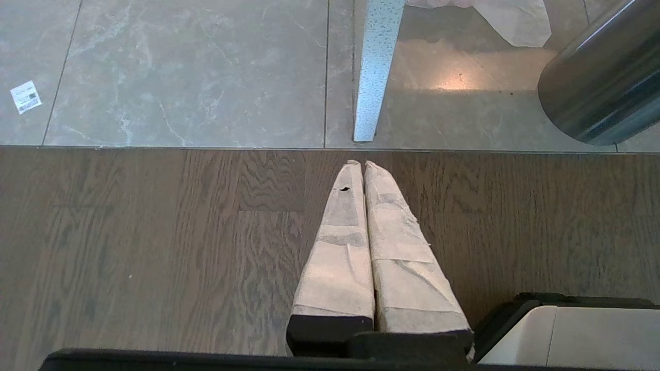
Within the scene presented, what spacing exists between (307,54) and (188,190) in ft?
1.345

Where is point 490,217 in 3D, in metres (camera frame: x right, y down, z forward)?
(0.327, 0.054, 0.679)

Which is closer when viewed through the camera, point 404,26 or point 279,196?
point 279,196

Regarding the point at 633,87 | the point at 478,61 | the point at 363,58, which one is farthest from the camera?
the point at 478,61

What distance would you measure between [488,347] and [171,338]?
21.41 inches

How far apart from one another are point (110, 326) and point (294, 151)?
493 mm

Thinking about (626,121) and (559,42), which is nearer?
(626,121)

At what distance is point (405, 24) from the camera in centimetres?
79.7

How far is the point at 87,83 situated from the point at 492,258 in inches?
38.08

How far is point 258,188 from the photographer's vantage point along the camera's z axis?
2.292ft

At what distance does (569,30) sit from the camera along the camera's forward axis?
78.5 centimetres

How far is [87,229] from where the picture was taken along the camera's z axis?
2.254 feet

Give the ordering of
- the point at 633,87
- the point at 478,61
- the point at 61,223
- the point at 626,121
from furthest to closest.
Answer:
the point at 478,61
the point at 61,223
the point at 626,121
the point at 633,87

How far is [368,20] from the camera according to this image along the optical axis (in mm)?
384

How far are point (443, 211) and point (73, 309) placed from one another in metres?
0.758

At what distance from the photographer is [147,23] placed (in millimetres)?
815

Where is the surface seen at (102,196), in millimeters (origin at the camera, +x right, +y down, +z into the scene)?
(-475, 11, 701)

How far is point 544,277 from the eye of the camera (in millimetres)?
649

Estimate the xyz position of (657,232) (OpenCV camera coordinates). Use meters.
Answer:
(0.655, 0.082, 0.664)

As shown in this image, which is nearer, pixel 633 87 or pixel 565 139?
pixel 633 87

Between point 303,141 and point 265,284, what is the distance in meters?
0.306

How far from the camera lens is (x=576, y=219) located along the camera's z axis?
67.4 cm

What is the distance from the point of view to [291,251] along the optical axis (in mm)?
663
